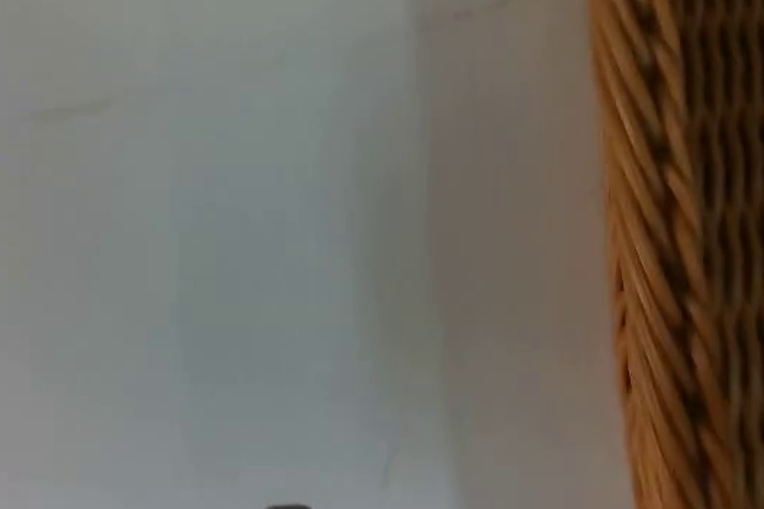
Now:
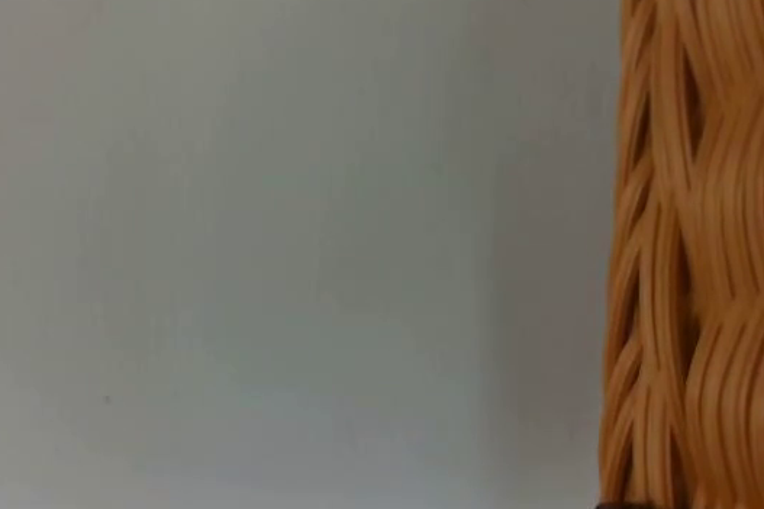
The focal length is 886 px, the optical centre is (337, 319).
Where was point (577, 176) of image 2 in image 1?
out of view
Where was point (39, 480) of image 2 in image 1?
out of view
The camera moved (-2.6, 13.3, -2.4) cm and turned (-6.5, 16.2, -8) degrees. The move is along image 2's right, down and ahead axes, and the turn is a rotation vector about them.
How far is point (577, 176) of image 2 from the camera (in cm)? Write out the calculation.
Same point in image 1: out of view, so can't triangulate
Estimated depth ≈ 29.8 cm
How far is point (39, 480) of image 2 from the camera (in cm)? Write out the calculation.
Same point in image 1: out of view, so can't triangulate
Estimated depth ≈ 23.6 cm
